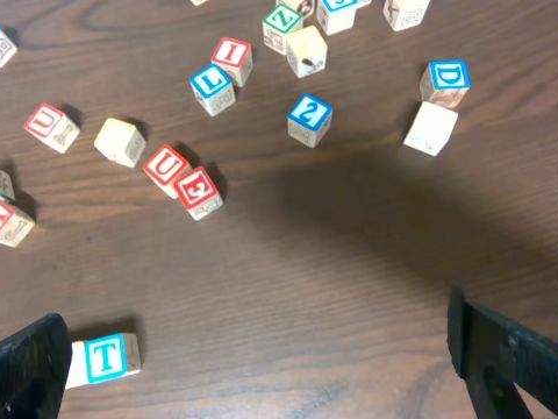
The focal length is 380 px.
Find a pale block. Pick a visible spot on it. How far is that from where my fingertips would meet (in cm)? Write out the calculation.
Where the fingertips would meet: at (252, 346), depth ≈ 9.5 cm
Pale block: at (434, 123), depth ≈ 31.7 cm
Ahead = object depth - fingertip depth = 31.7 - 9.5 = 22.2 cm
Right of the fingertips ≈ 15.3 cm
Down from the fingertips ≈ -10.6 cm
Total distance = √(ahead² + right² + down²) = √(22.2² + 15.3² + (-10.6)²) = 29.0 cm
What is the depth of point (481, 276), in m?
0.302
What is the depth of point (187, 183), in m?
0.319
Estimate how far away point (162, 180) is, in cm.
32.1
